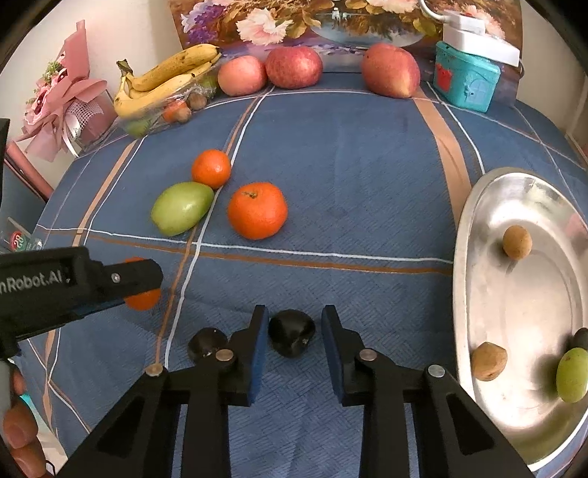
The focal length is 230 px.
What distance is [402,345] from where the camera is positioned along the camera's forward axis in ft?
0.361

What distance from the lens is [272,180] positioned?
18.4 centimetres

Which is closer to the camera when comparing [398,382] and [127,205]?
[398,382]

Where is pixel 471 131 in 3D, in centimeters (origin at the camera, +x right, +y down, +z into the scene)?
(19.4, -12.1, 17.6)

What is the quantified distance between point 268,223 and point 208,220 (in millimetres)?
64

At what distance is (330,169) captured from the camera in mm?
178

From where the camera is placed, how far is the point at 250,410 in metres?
0.105

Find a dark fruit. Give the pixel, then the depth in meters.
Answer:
(292,333), 0.110 meters

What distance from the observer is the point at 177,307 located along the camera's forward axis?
0.145m

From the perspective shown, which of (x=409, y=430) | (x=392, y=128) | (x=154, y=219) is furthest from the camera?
(x=392, y=128)

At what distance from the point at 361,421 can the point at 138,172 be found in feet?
1.115

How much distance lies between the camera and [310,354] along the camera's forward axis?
118mm

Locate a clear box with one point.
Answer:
(155, 116)

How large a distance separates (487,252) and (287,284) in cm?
14.4

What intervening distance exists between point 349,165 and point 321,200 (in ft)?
0.133

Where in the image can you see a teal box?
[466,81]

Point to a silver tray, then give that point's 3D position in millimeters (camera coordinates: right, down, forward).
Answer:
(470, 228), at (100, -8, 103)

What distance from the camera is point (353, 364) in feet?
0.233

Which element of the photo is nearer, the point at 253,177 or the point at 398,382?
the point at 398,382

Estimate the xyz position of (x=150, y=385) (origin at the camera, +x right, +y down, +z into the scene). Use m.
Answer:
(-0.047, 0.046, 0.052)

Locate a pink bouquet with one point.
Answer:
[65, 104]

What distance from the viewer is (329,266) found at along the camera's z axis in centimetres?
14.1
